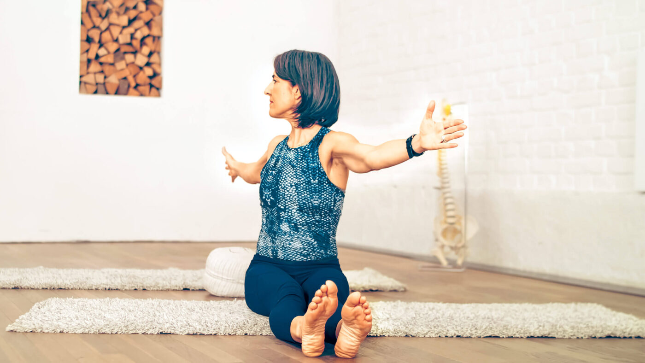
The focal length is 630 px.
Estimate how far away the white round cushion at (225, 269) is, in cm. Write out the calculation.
Endpoints: (203, 288), (254, 250)
True span ≈ 25.0 cm
Apparent span = √((254 − 203)² + (288 − 250)²) = 64 px
Distance from the camera = focal length × true span / apparent span = 630 × 25.0 / 64 = 246.1 cm
